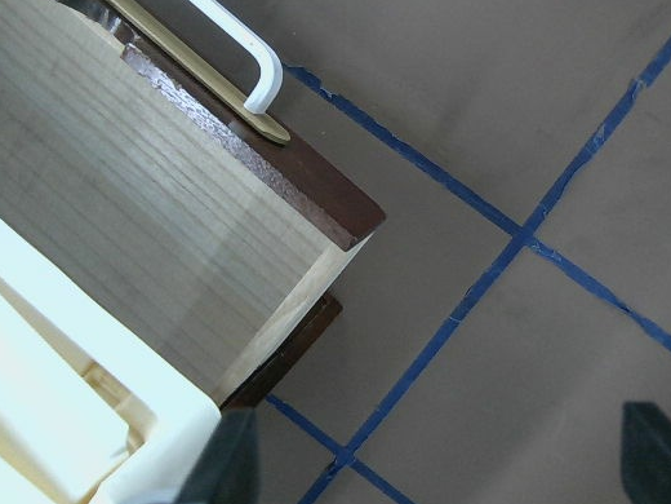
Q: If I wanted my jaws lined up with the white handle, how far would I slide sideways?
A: 0.072 metres left.
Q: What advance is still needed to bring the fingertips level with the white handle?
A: 0.150 metres.
